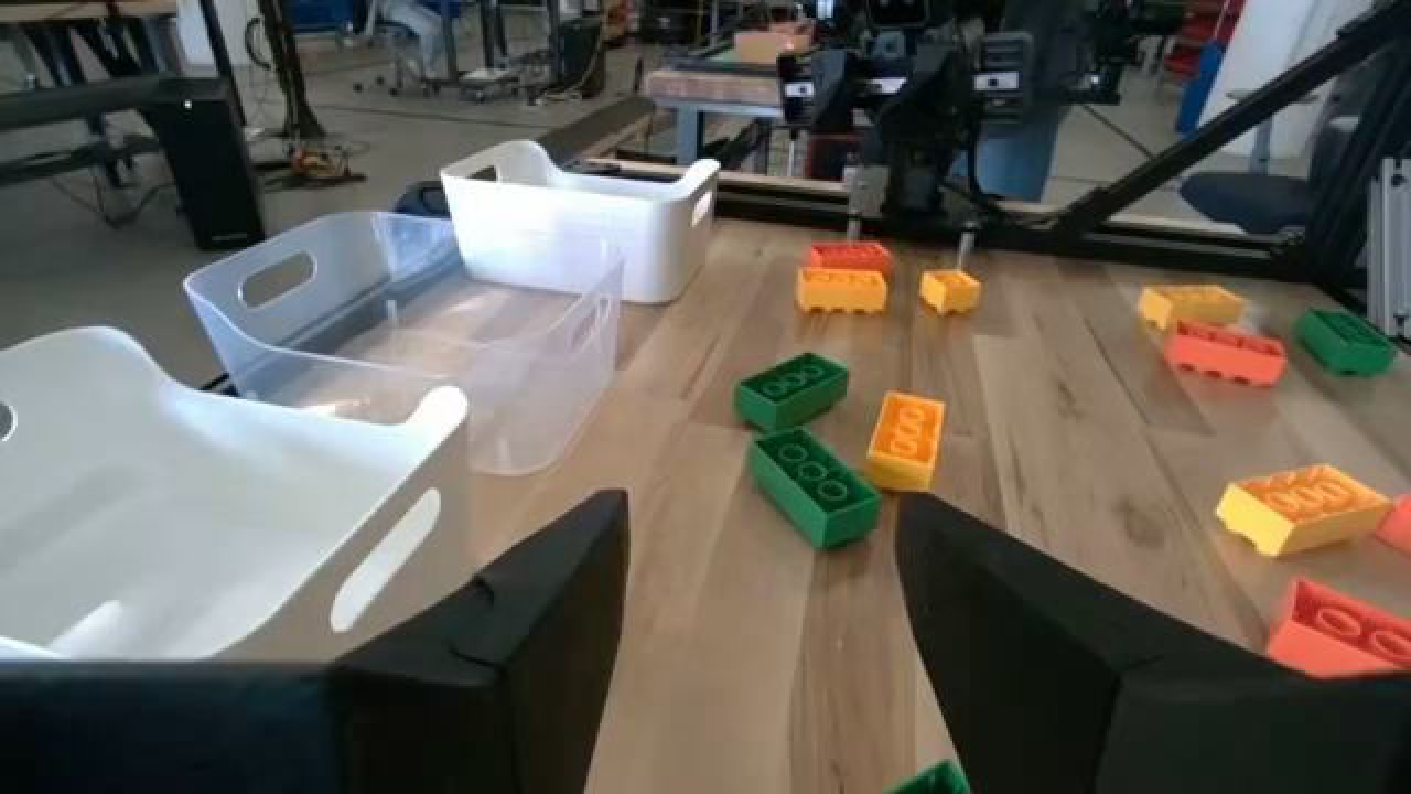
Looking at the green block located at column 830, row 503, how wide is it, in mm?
35
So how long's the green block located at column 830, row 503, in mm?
69
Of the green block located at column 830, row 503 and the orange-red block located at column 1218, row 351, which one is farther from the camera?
orange-red block
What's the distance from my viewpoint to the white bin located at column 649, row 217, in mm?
501
